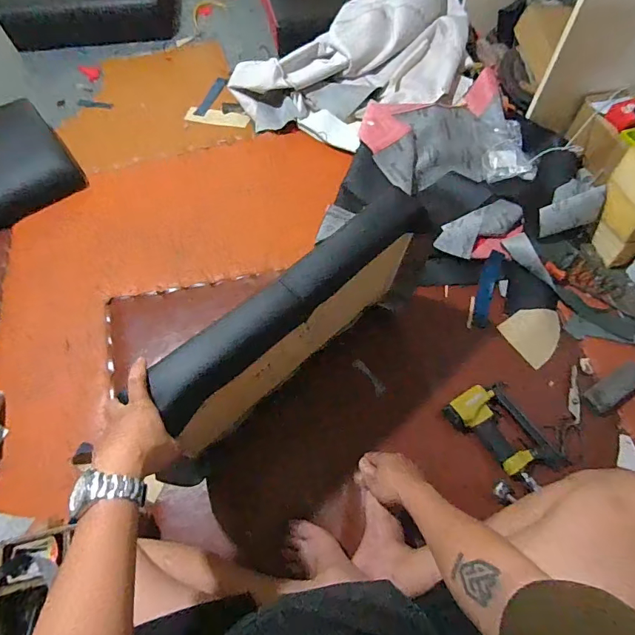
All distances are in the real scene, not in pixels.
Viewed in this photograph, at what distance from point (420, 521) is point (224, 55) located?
62.14 inches

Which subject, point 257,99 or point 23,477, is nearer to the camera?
point 23,477

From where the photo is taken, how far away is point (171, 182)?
1196 millimetres

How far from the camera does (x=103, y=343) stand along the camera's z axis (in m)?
0.960

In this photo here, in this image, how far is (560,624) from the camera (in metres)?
0.395

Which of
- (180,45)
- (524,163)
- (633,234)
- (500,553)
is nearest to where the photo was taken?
(500,553)

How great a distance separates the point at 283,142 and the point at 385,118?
0.297 meters

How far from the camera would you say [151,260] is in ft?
3.538

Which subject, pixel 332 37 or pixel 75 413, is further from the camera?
pixel 332 37

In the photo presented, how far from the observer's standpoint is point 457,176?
1.132 m

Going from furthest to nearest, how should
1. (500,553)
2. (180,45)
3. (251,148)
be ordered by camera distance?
1. (180,45)
2. (251,148)
3. (500,553)

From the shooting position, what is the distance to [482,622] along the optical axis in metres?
0.436

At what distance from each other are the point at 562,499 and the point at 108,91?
5.315ft

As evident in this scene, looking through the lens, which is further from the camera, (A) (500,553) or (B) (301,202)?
(B) (301,202)

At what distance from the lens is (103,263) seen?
106.8 centimetres

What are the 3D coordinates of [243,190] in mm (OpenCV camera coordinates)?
(-201, -344, 1153)

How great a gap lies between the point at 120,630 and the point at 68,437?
2.034ft

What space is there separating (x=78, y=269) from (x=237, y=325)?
684mm

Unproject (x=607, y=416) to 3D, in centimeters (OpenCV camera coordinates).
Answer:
(57.6, 19.6, 84.6)

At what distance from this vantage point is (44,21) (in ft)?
4.851

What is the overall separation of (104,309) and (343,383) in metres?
0.587

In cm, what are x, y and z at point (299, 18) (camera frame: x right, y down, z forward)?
(-6.1, -101.5, 144.4)

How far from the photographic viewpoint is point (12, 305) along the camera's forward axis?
1.021 m
